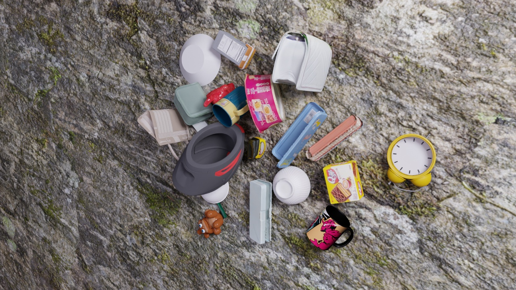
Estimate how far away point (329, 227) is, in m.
1.01
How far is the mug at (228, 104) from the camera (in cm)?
109.6
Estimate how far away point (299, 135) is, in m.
1.04
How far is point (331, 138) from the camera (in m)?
1.02
